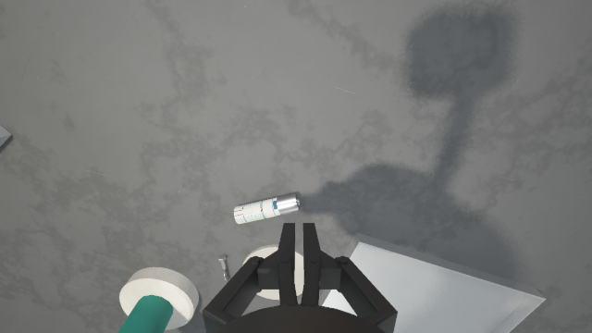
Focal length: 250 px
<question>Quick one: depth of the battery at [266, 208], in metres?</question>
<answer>I'd say 0.247 metres.</answer>
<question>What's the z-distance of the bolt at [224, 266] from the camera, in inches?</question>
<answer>Somewhere near 11.6 inches.</answer>
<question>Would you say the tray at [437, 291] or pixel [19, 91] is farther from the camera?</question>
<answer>The tray at [437, 291] is more distant.</answer>
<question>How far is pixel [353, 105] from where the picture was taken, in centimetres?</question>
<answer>I'd estimate 22.1 centimetres.</answer>
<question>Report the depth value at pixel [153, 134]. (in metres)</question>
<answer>0.236 metres or so.</answer>
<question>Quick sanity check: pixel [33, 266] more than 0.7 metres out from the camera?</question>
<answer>No.</answer>
